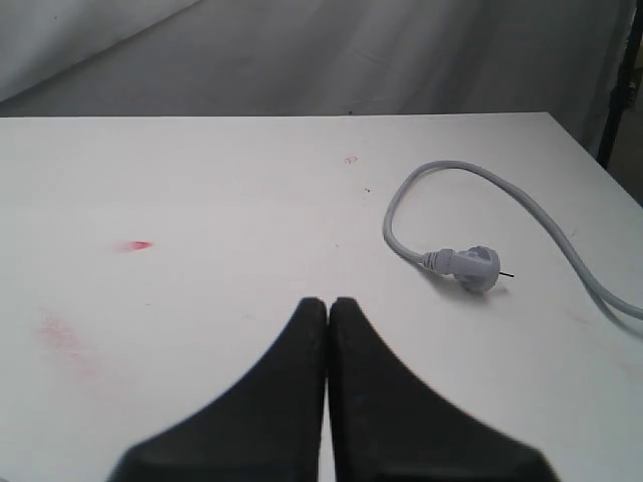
(1) Distance of the point at 543,95 from the lens? Round it.
Solution: The depth of the point at 543,95 is 97 cm.
(2) camera to the point at 442,234 distance pls
Round it.
Solution: The point at 442,234 sits 45 cm from the camera.
(3) I'm checking: the point at 240,235 further than 100 cm from the camera? Yes or no?
Solution: no
(4) Measured from the camera, is the point at 45,367 farther than the point at 585,147? Yes or no?
Solution: no
(5) Say which is more distant from the camera: the point at 262,302 or the point at 391,132.
Solution: Of the point at 262,302 and the point at 391,132, the more remote from the camera is the point at 391,132.
(6) Find the real distance, not the image one, between the point at 543,95 and the point at 391,132. Round it.
Solution: Taking depth into account, the point at 543,95 and the point at 391,132 are 50 cm apart.
(7) Judging from the image, how far is the point at 45,367 from the point at 262,302? Round it.
Solution: The segment joining the point at 45,367 and the point at 262,302 has a length of 15 cm.
(8) The point at 240,235 to the point at 585,147, how far? Round it.
Solution: Going straight from the point at 240,235 to the point at 585,147 covers 88 cm.
